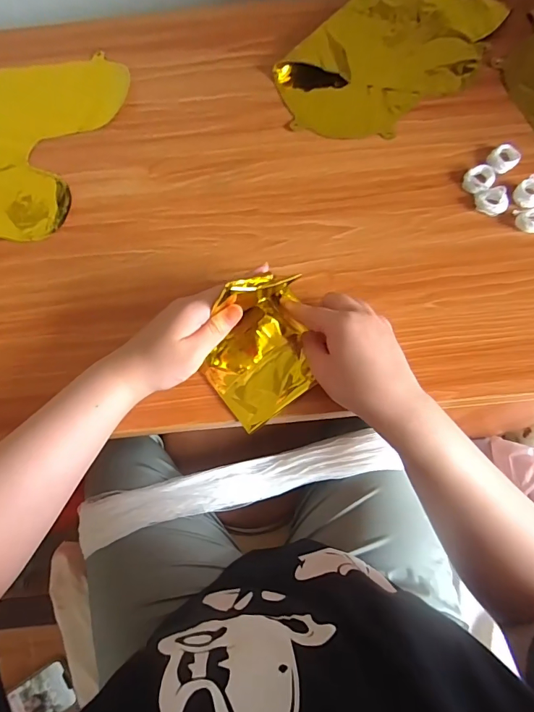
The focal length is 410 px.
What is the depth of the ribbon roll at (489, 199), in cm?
43.9
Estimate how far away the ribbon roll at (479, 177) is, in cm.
44.8
